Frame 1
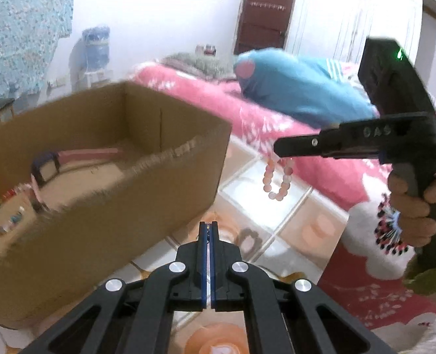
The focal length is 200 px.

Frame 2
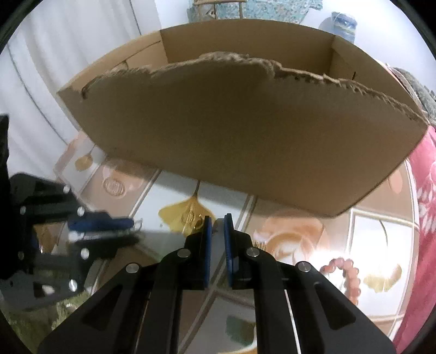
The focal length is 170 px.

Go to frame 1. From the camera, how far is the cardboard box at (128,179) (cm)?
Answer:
11.8 centimeters
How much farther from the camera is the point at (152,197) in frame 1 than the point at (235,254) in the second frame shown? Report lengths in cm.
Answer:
7.1 centimeters
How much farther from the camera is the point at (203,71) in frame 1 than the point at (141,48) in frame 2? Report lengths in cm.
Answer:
43.7 centimeters
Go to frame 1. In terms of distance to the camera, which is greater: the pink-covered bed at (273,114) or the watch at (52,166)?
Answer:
the pink-covered bed
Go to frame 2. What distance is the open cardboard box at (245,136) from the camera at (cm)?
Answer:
7.9 centimeters
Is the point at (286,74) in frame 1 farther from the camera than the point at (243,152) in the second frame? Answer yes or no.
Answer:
yes
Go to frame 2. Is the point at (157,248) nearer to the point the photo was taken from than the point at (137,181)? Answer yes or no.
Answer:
yes
